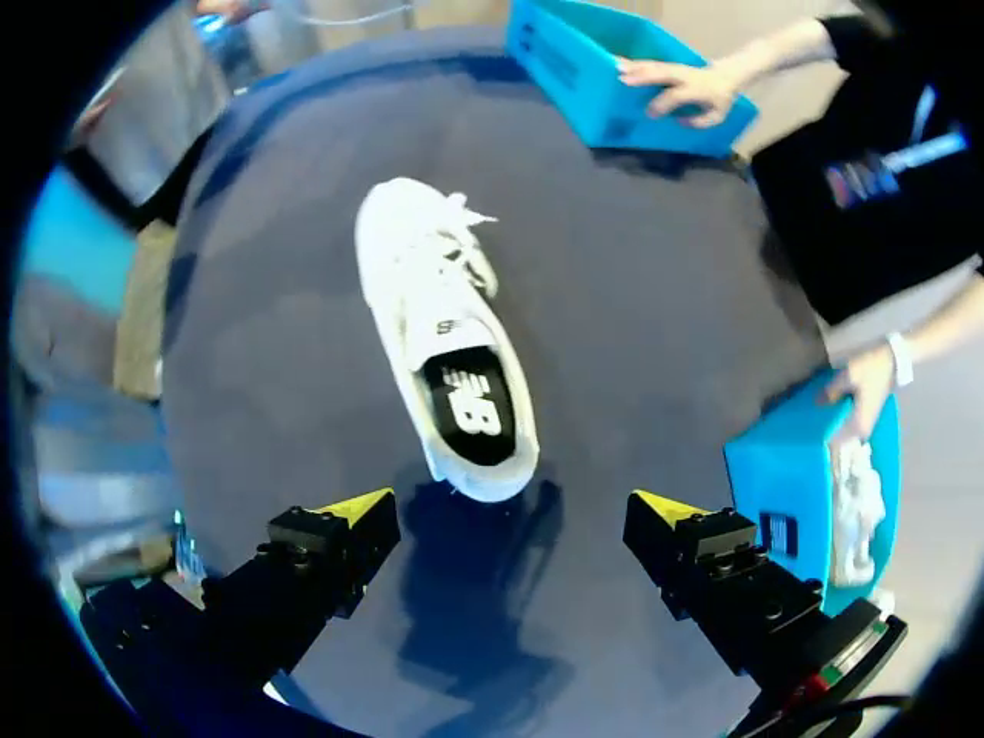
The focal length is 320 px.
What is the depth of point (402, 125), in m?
0.323
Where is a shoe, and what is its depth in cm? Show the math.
Location: (428, 280)
Edge pixels: (386, 352), (502, 328)
Apparent size = sqrt((502 - 386)^2 + (352 - 328)^2) = 118 px
True size: about 7.6 cm
Depth = focal length * true size / apparent size = 320 * 7.6 / 118 = 20.6 cm
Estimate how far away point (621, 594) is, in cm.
26.2
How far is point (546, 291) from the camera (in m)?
0.304
